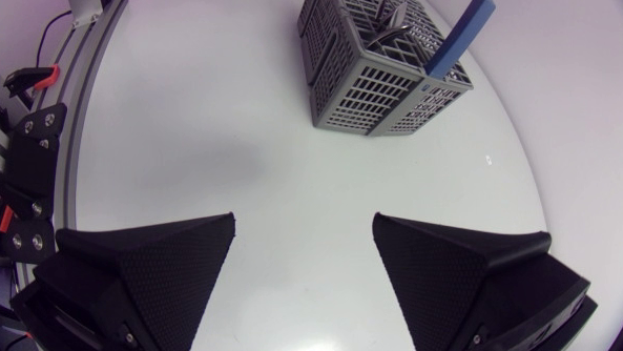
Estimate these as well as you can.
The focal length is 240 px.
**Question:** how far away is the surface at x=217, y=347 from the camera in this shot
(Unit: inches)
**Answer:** The camera is 6.2 inches from the surface at x=217, y=347.

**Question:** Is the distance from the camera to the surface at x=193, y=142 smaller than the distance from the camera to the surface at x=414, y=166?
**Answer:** yep

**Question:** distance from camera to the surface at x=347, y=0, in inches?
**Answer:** Approximately 7.4 inches.

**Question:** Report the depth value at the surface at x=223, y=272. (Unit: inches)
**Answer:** Around 7.2 inches.

